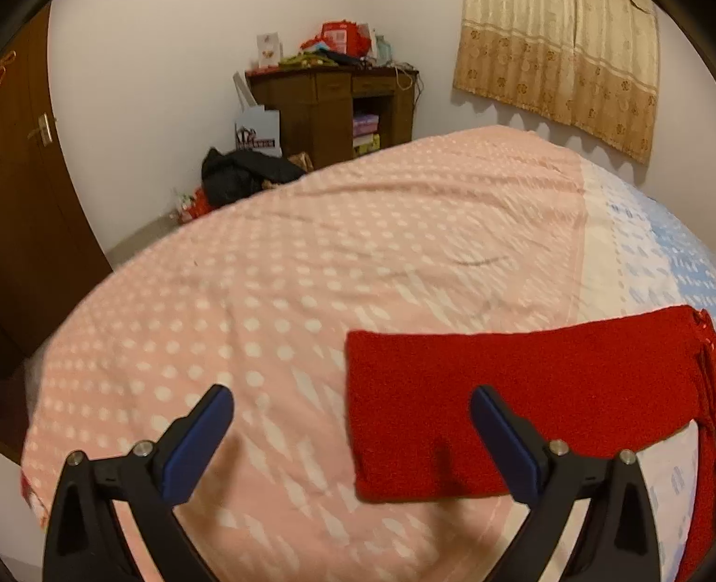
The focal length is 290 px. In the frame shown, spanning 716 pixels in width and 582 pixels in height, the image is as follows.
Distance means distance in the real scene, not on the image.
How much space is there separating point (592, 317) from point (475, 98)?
6.605 feet

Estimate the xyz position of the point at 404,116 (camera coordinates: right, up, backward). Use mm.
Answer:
(338, 1258, -1774)

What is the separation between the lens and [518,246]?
0.818 ft

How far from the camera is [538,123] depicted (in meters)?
1.365

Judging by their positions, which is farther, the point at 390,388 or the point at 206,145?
the point at 206,145

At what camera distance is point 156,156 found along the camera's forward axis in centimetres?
109.1

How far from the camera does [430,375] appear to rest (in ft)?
0.467

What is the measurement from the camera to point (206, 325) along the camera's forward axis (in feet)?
0.524

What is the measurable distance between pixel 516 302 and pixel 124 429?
0.270 m

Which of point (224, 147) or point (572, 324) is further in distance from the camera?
point (224, 147)

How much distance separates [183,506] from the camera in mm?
84

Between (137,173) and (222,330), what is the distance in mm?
1504

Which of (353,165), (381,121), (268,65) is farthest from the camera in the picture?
(381,121)

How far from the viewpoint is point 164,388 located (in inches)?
4.92

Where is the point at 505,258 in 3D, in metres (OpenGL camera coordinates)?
(0.132, 0.031, -0.233)

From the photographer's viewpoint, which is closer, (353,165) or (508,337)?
(508,337)

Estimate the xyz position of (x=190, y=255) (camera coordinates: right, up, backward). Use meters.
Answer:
(-0.143, 0.032, -0.215)

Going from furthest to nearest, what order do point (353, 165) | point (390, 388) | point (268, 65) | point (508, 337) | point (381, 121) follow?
point (381, 121), point (268, 65), point (353, 165), point (508, 337), point (390, 388)

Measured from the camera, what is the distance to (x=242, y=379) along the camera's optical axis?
0.136m

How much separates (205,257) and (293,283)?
88 mm

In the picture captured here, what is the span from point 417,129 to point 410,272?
86.60 inches

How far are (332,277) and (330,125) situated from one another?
1423 millimetres

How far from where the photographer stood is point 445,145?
498 millimetres
